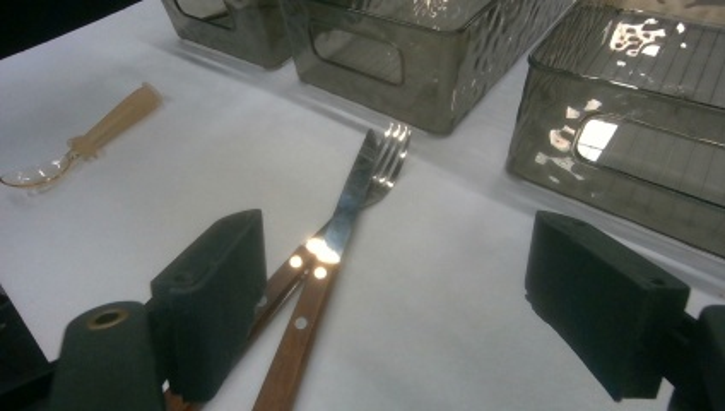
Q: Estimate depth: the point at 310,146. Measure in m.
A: Approximately 0.272 m.
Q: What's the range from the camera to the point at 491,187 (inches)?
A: It's roughly 9.1 in from the lens.
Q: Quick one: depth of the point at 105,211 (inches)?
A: Roughly 9.8 in.
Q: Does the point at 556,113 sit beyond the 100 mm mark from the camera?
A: yep
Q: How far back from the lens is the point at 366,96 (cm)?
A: 28.2 cm or so.
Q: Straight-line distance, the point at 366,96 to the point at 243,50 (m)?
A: Around 0.144 m, point to point.
